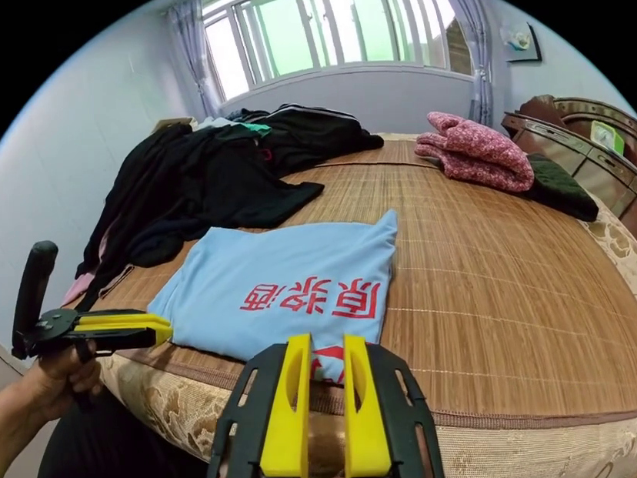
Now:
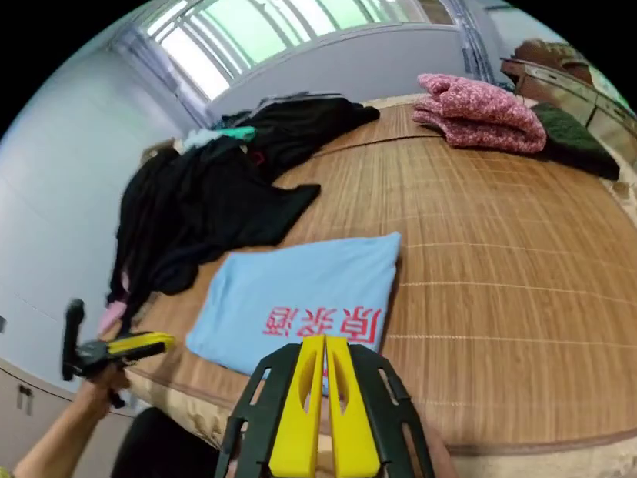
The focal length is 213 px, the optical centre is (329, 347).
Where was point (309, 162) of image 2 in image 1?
[313, 170]
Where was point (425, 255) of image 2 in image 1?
[426, 249]
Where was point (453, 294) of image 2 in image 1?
[454, 280]
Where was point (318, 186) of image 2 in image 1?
[321, 186]
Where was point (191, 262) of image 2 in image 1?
[177, 236]
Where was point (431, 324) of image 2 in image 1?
[436, 301]
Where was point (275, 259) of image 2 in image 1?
[269, 236]
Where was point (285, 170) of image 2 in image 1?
[289, 173]
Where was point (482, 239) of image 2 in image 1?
[476, 244]
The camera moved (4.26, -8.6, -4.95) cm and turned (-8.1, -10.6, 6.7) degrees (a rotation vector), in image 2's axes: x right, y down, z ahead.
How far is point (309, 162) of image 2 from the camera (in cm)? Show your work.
In image 1: (313, 170)
Lens distortion: too large to triangulate
Depth by eye ≈ 65.8 cm
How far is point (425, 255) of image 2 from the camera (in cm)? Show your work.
In image 1: (426, 249)
Lens distortion: too large to triangulate
Depth by eye ≈ 32.0 cm
